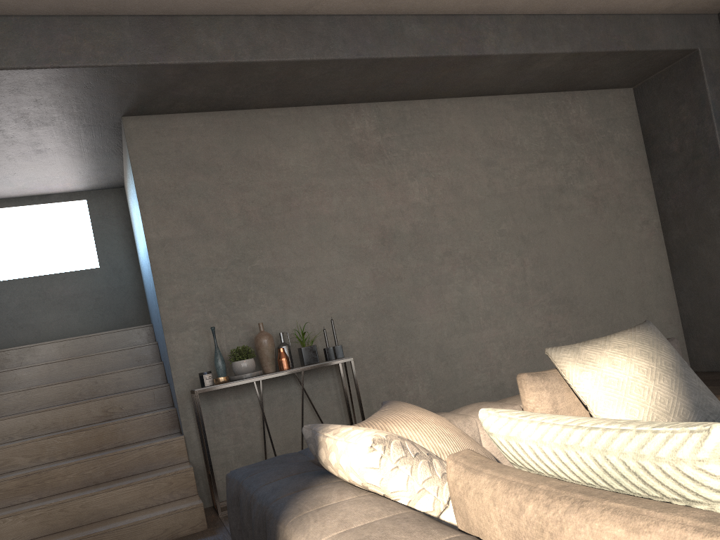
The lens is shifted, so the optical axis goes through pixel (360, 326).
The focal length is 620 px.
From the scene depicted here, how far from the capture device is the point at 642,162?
587 centimetres

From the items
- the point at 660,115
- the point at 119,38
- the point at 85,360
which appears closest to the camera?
the point at 119,38

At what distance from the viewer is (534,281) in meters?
5.34

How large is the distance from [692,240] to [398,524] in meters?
5.45

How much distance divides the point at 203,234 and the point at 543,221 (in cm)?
291

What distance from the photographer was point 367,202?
486 centimetres

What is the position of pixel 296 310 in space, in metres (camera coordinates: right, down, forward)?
(-0.47, -0.12, 4.60)

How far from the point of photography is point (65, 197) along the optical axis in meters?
5.66

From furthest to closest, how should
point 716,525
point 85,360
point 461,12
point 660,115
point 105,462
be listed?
point 660,115 > point 85,360 > point 461,12 > point 105,462 > point 716,525

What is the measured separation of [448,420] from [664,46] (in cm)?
448

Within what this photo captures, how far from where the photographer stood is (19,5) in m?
3.34

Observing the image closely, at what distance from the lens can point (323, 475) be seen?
5.64 ft

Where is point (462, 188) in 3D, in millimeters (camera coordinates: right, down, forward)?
(851, -1155, 5167)

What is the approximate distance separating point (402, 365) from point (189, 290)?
67.0 inches

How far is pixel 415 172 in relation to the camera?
5.03 metres

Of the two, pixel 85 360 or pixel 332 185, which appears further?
pixel 85 360

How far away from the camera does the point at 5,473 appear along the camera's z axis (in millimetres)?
4070

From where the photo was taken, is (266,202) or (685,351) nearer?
(266,202)

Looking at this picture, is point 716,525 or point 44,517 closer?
point 716,525

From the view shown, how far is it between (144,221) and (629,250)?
423 centimetres

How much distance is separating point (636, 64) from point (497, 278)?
219 centimetres

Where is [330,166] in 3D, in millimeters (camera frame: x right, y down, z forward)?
(-225, -1237, 4782)

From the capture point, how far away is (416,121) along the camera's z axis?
507 cm
